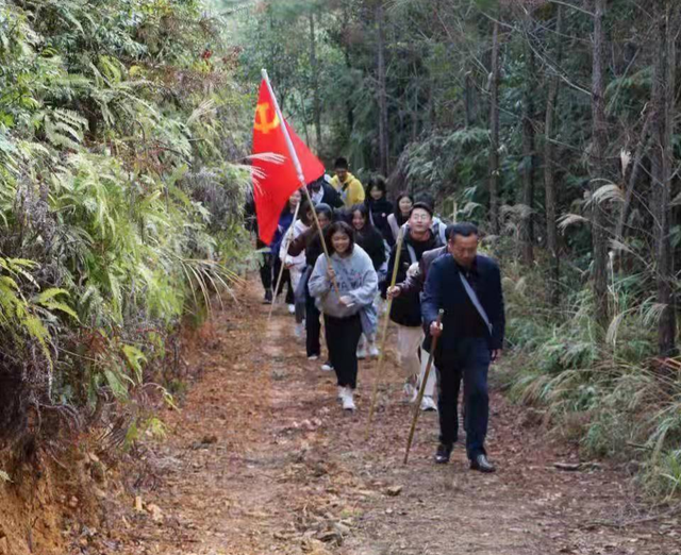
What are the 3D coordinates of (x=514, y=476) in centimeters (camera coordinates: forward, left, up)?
(834, -137, -157)

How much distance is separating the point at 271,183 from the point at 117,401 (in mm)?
5975

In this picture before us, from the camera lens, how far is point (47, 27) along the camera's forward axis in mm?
7930

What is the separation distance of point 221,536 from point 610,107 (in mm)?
7134

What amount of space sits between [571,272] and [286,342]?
4.18 m

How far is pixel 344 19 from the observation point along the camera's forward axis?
26.7 m

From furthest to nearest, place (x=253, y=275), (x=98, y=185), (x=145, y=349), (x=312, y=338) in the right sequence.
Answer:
1. (x=253, y=275)
2. (x=312, y=338)
3. (x=145, y=349)
4. (x=98, y=185)

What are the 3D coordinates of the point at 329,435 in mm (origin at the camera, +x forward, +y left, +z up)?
(9828, 103, -1462)

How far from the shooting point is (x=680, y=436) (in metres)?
8.02

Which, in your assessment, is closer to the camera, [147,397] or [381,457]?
[147,397]

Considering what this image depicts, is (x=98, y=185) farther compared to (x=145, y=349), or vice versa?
(x=145, y=349)

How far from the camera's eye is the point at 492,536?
675cm

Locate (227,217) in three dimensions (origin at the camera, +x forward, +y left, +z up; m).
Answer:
(11.80, 1.26, 0.67)

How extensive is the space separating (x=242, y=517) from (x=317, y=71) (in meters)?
23.7

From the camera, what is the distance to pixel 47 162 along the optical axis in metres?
6.22

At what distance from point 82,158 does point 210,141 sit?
431 centimetres

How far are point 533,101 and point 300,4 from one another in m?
15.1

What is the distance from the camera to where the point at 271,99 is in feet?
38.8

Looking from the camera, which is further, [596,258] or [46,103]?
[596,258]

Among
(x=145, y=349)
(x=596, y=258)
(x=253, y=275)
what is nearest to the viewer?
(x=145, y=349)

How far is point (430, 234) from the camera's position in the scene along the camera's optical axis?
10500mm

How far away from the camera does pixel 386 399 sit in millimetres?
11414

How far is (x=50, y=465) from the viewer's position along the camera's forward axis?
6.43 m
